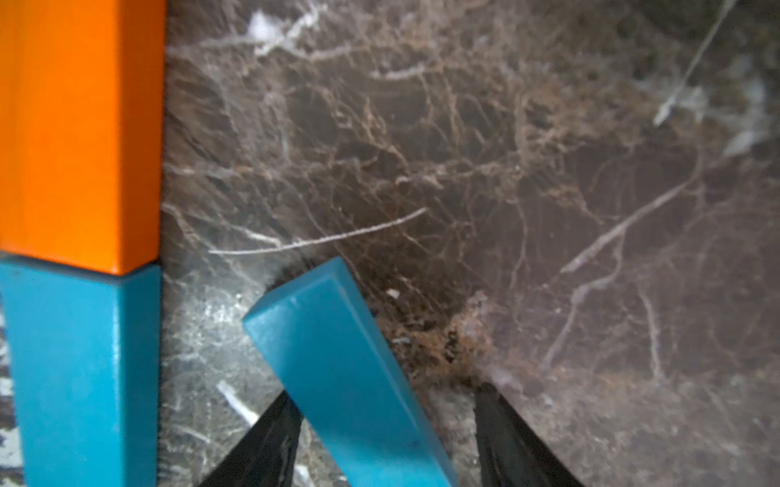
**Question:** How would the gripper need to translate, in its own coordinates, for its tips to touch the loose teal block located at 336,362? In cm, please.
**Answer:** Left by 1.4 cm, up by 2.9 cm, back by 1.0 cm

